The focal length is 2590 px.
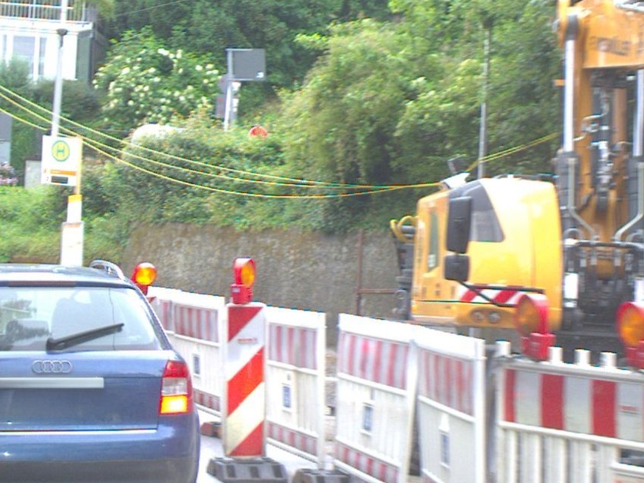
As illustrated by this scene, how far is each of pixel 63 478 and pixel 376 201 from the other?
2982 cm

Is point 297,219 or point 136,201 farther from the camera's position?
point 136,201

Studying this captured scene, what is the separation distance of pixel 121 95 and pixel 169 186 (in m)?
27.3

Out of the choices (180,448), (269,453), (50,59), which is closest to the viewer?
(180,448)

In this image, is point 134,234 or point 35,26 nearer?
point 134,234

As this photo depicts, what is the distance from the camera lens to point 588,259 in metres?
19.8

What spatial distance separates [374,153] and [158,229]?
30.9ft

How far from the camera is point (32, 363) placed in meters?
12.3

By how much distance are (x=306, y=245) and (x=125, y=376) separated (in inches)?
1238

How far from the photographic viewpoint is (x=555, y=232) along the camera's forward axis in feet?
64.8

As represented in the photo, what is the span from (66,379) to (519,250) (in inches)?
309

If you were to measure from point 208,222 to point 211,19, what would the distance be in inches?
1129

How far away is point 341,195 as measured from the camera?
4223 cm

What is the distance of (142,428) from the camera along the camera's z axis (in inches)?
489

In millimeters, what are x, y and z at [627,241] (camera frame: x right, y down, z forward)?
(2364, -1, 20237)

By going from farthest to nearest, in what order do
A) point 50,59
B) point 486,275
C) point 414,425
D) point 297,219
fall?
point 50,59, point 297,219, point 486,275, point 414,425

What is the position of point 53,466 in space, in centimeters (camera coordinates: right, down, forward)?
(-128, 107, 1229)

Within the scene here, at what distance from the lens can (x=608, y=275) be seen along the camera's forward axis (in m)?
19.9

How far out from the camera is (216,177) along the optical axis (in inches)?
1862

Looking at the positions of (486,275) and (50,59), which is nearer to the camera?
(486,275)

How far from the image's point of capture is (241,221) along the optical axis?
46.1m

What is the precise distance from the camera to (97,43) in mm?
76180

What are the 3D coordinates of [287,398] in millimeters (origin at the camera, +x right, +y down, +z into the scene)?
(-231, 1033, 17140)
